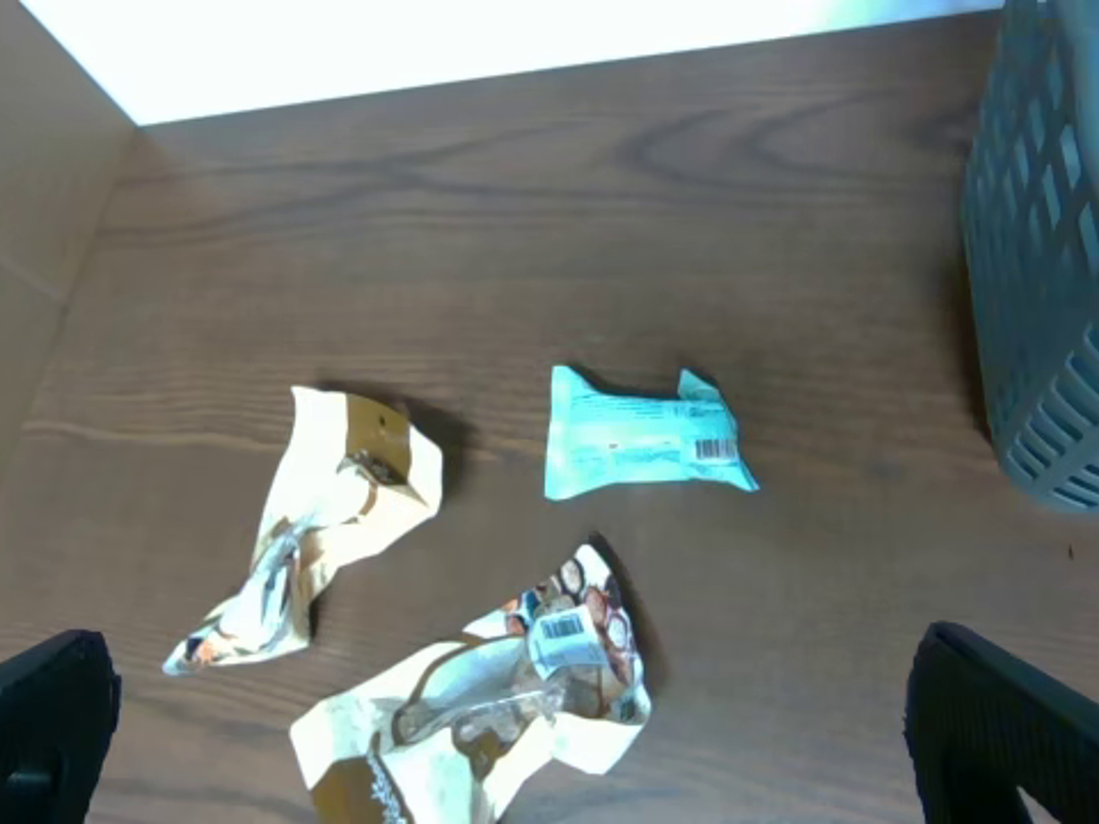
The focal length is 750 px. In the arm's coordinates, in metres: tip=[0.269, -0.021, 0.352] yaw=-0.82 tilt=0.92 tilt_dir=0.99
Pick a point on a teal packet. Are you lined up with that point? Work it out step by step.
Teal packet: at (626, 438)
Where the gripper would land if lowered straight down: (652, 732)
Gap right in the image ≈ 0.002 m
Gap up in the image ≈ 0.161 m
Image right, in the arm's axes = (cos(yaw), sin(yaw)) = (cos(-0.82), sin(-0.82)) = (0.682, -0.731)
Image up, in the arm's axes = (-sin(yaw), cos(yaw)) = (0.731, 0.682)
Move = gap right × image right + gap up × image up = 0.002 × (0.682, -0.731) + 0.161 × (0.731, 0.682) = (0.119, 0.108) m
Goal = tip + move = (0.269, -0.021) + (0.119, 0.108) = (0.388, 0.087) m
Distance to move = √(0.119² + 0.108²) = 0.161 m
Lined up (within 0.02 m)? 0.161 ≥ 0.02, so no
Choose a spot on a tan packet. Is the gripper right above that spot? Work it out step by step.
Tan packet: at (356, 484)
Where the gripper would land if lowered straight down: (652, 732)
Gap right in the image ≈ -0.169 m
Gap up in the image ≈ 0.146 m
Image right, in the arm's axes = (cos(yaw), sin(yaw)) = (cos(-0.82), sin(-0.82)) = (0.682, -0.731)
Image up, in the arm's axes = (-sin(yaw), cos(yaw)) = (0.731, 0.682)
Move = gap right × image right + gap up × image up = -0.169 × (0.682, -0.731) + 0.146 × (0.731, 0.682) = (-0.009, 0.223) m
Goal = tip + move = (0.269, -0.021) + (-0.009, 0.223) = (0.260, 0.202) m
Distance to move = √((-0.009)² + 0.223²) = 0.223 m
Lined up (within 0.02 m)? 0.223 ≥ 0.02, so no
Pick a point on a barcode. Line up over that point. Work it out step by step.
Barcode: at (713, 449)
Where the gripper would land if lowered straight down: (652, 732)
Gap right in the image ≈ 0.050 m
Gap up in the image ≈ 0.149 m
Image right, in the arm's axes = (cos(yaw), sin(yaw)) = (cos(-0.82), sin(-0.82)) = (0.682, -0.731)
Image up, in the arm's axes = (-sin(yaw), cos(yaw)) = (0.731, 0.682)
Move = gap right × image right + gap up × image up = 0.050 × (0.682, -0.731) + 0.149 × (0.731, 0.682) = (0.143, 0.065) m
Goal = tip + move = (0.269, -0.021) + (0.143, 0.065) = (0.412, 0.044) m
Distance to move = √(0.143² + 0.065²) = 0.157 m
Lined up already (within 0.02 m)? 0.157 ≥ 0.02, so no
